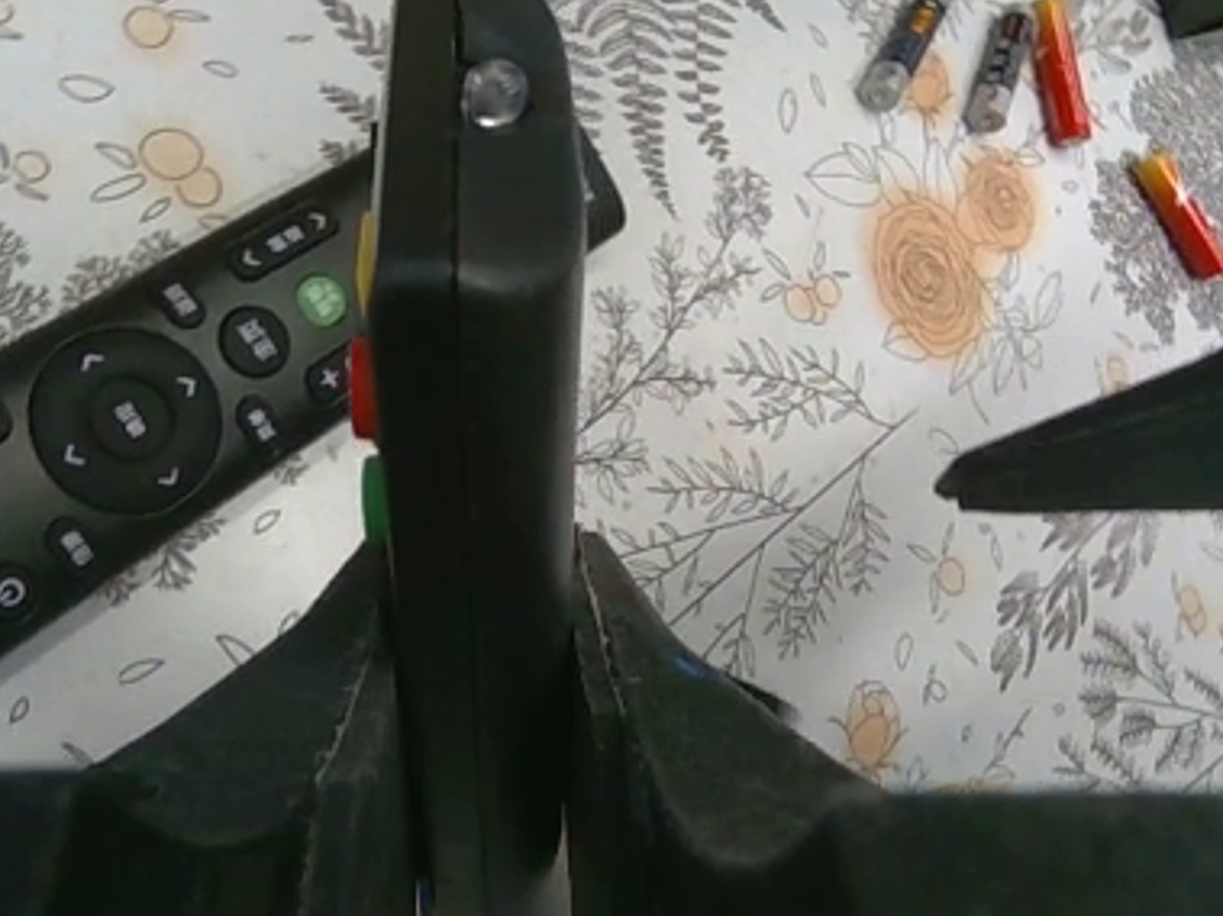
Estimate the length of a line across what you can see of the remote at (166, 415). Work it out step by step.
Actual size ~ 3.8 cm
Endpoints: (90, 301), (224, 502)
Apparent size = sqrt((224 - 90)**2 + (502 - 301)**2) = 242 px
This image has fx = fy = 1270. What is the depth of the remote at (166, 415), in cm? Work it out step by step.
Depth = focal length * actual size / apparent size = 1270 * 3.8 / 242 = 19.9 cm
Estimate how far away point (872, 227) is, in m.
0.32
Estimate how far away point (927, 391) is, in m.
0.32
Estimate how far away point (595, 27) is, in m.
0.28
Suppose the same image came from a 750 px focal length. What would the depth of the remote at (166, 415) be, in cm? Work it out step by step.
Depth = focal length * actual size / apparent size = 750 * 3.8 / 242 = 11.8 cm
